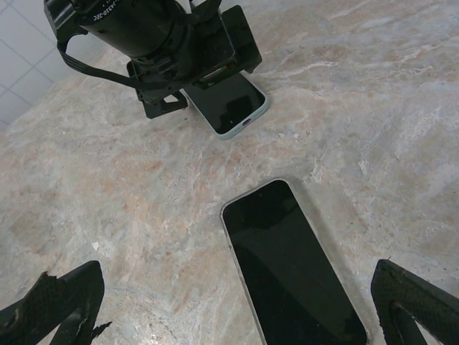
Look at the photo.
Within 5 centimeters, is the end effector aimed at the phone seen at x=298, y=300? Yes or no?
no
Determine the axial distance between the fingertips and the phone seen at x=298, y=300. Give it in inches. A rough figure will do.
3 inches
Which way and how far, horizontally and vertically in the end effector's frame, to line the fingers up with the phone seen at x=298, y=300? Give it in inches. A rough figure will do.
2 inches to the right, 4 inches down
